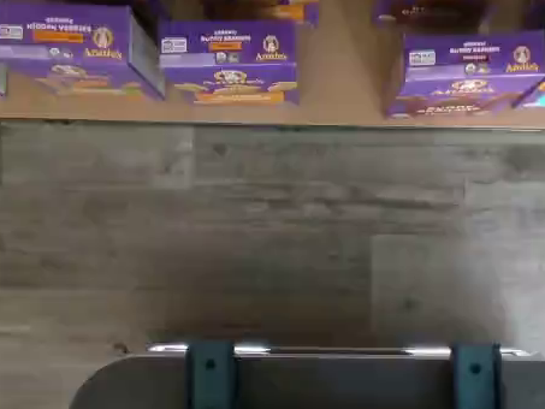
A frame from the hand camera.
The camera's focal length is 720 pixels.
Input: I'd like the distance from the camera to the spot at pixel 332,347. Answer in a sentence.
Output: I'd estimate 98 centimeters.
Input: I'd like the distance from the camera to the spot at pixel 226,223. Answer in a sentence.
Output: I'd estimate 100 centimeters.
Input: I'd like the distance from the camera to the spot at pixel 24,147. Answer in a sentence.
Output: I'd estimate 103 centimeters.
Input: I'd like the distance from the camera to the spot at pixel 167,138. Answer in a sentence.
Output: I'd estimate 101 centimeters.
